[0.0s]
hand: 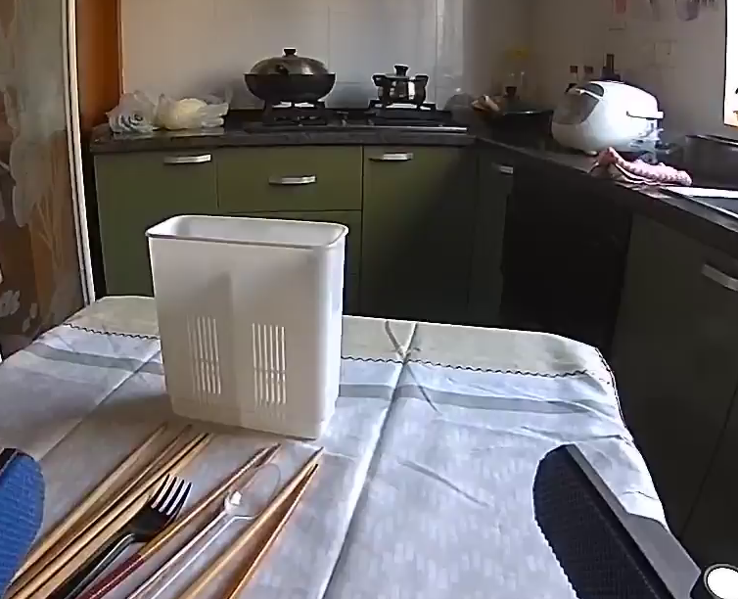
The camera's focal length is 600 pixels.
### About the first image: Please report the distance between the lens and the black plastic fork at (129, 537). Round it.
It's about 0.34 metres away.

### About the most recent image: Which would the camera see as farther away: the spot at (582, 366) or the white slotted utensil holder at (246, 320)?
The spot at (582, 366) is deeper.

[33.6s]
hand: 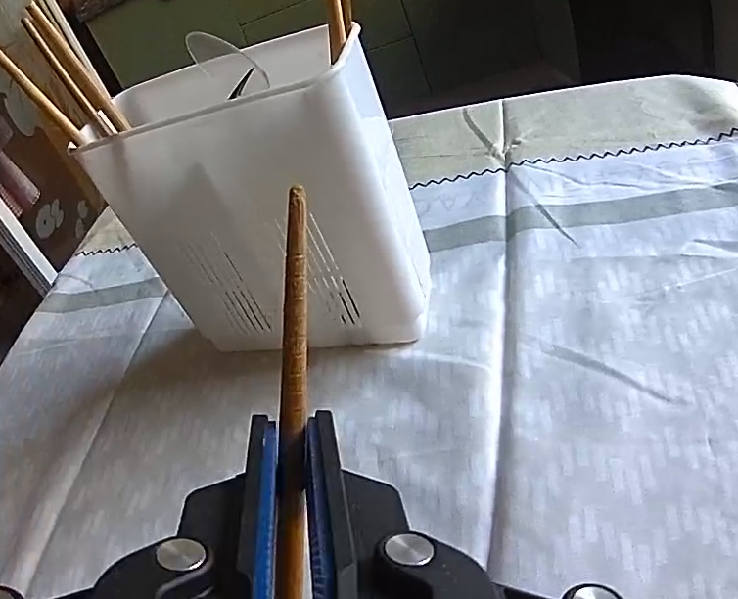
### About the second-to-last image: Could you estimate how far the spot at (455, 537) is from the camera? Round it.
About 0.36 metres.

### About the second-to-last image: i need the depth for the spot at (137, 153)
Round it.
Maybe 1.74 metres.

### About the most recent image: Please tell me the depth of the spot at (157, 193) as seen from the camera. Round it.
Approximately 0.26 metres.

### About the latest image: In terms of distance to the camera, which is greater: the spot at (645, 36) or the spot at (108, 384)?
The spot at (645, 36) is more distant.

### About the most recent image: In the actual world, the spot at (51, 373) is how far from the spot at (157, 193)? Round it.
Just about 0.22 metres.

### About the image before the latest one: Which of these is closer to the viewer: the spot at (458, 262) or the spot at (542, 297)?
Looks like the spot at (542, 297).

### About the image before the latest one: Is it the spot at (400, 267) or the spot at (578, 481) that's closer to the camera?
The spot at (578, 481), I think.

